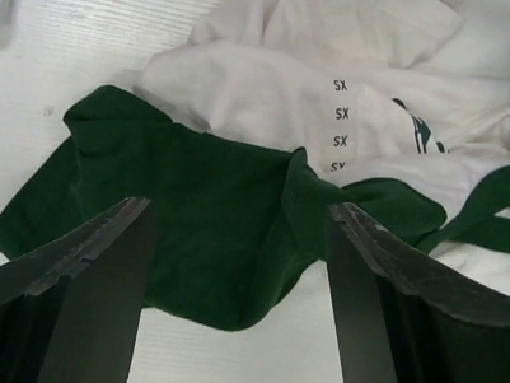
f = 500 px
Prompt: how far away is the plain white cloth garment at (x=375, y=120) from the camera in this shot
Response: The depth of the plain white cloth garment at (x=375, y=120) is 32.7 cm.

Prompt: To get my fingers lined up with the plain white cloth garment at (x=375, y=120), which way and how far do I move sideways?
Response: The left-right offset of the plain white cloth garment at (x=375, y=120) with respect to the end effector is 8.4 cm to the right.

